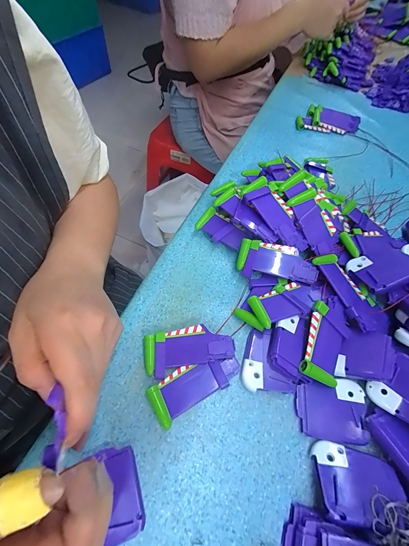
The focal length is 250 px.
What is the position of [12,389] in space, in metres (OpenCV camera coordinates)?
(-0.193, 0.116, 0.258)

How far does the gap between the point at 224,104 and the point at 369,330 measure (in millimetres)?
682

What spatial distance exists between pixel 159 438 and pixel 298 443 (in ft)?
0.412

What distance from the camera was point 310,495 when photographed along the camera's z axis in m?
0.222

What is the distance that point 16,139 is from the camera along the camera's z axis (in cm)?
19.4

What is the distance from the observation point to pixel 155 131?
2.831ft

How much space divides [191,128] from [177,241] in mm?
562

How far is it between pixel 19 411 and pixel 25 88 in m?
0.294

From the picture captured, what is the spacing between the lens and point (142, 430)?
237 mm

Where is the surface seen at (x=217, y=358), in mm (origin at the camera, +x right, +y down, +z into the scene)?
(13, 83, 256)

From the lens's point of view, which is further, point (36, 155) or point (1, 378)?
point (1, 378)

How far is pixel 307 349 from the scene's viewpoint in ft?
0.813

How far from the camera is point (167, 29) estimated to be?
1.937ft

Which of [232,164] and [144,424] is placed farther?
[232,164]

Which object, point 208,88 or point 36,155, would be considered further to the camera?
point 208,88

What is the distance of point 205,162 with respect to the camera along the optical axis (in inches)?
31.15

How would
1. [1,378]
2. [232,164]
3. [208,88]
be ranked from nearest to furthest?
[1,378] < [232,164] < [208,88]

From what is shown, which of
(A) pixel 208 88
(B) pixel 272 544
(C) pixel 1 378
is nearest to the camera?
(B) pixel 272 544

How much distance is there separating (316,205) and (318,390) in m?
0.206

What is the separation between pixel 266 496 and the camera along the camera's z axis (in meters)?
0.220

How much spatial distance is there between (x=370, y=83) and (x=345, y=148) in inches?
10.33

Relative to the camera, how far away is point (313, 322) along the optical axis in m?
0.257

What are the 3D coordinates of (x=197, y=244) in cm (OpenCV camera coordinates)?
(-0.9, -3.9, 33.5)
